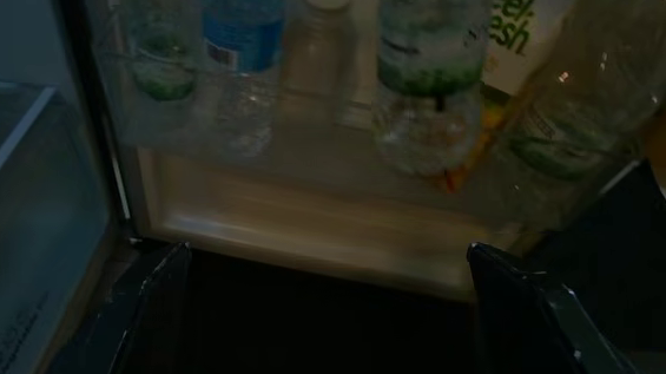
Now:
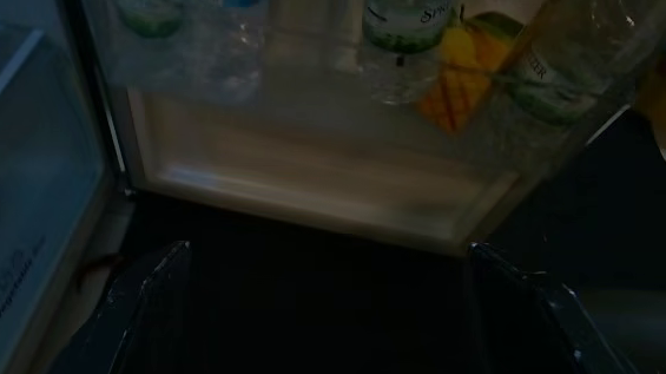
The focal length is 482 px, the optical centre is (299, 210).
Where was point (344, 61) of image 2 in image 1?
[351, 119]
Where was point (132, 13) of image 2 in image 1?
[146, 77]
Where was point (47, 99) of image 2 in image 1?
[56, 154]
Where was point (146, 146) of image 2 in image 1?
[152, 197]
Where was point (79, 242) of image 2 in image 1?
[84, 293]
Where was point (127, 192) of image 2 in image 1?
[133, 241]
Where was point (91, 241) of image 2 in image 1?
[95, 291]
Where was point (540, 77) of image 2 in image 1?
[547, 135]
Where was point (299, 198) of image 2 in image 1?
[305, 245]
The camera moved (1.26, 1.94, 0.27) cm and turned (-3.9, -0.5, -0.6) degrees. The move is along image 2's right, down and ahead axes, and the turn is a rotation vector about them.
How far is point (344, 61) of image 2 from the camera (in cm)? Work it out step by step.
Match in image 1: (351, 119)
Lens distortion: small
With the camera's turn undone = (351, 119) rotated by (3.9, 0.5, 0.6) degrees = (357, 85)
Parallax in y = 85 − 61 = 24 px
Pixels from centre = 85 − 210 = -125 px
Depth = (focal length × move down − pixels from centre × move ahead) ÷ parallax = (482 × 1.94 − (-125) × 0.27) ÷ 24 = (935.08 − (-33.75)) ÷ 24 = 968.83 ÷ 24 = 40.4 cm
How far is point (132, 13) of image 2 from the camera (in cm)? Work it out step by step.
Match in image 1: (146, 77)
Lens distortion: small
With the camera's turn undone = (146, 77) rotated by (3.9, 0.5, 0.6) degrees = (149, 40)
Parallax in y = 40 − 13 = 27 px
Pixels from centre = 40 − 210 = -170 px
Depth = (focal length × move down − pixels from centre × move ahead) ÷ parallax = (482 × 1.94 − (-170) × 0.27) ÷ 27 = (935.08 − (-45.9)) ÷ 27 = 980.98 ÷ 27 = 36.3 cm
